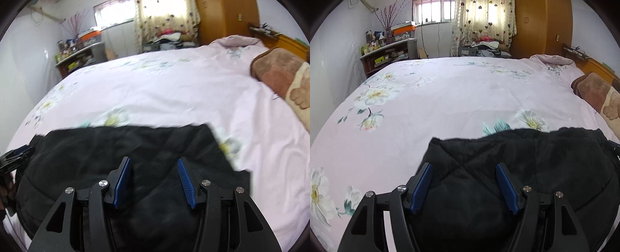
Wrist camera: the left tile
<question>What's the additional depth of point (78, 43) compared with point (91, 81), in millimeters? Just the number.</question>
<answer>638</answer>
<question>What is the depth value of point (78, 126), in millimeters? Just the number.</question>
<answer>321</answer>
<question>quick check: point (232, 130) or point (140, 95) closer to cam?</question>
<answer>point (232, 130)</answer>
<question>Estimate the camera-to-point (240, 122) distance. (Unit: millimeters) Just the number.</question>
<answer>230</answer>
